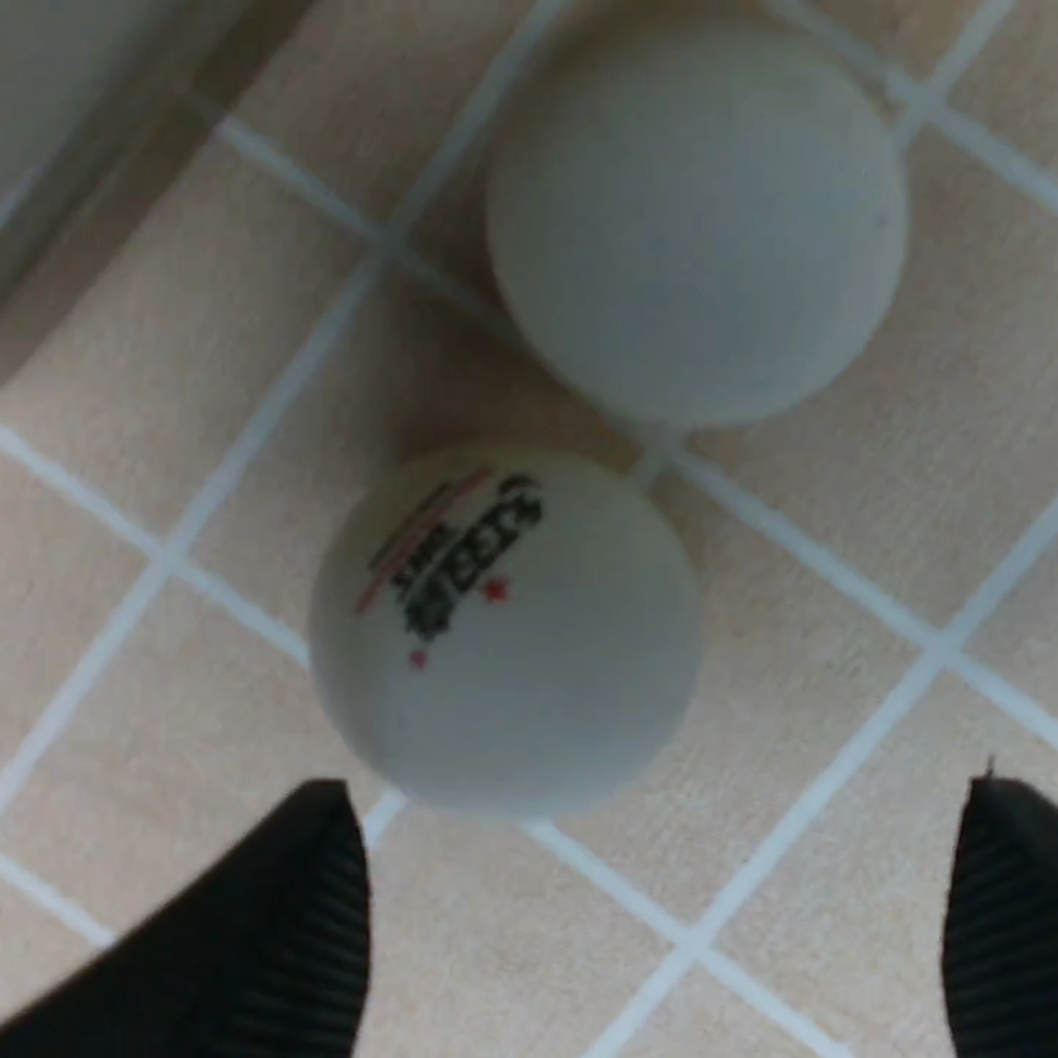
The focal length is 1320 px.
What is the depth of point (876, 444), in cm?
14.8
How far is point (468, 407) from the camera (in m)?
0.153
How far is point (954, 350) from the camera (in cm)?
14.6
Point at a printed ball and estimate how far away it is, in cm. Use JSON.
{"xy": [504, 634], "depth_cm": 12.2}
